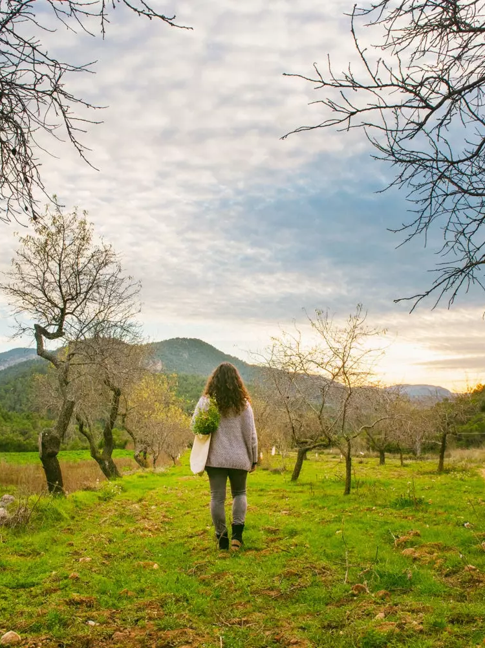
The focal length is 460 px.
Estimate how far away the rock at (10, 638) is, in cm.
358.4
